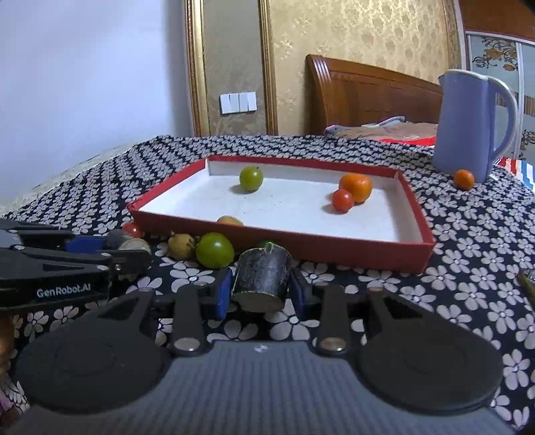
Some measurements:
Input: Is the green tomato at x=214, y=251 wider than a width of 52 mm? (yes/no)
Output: no
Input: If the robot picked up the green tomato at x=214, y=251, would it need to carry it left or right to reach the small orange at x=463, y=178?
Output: right
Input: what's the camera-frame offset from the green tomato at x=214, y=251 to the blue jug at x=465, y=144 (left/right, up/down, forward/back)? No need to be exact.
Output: right by 459 mm, up by 172 mm, forward by 155 mm
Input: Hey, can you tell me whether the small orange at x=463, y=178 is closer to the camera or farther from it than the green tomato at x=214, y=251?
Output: farther
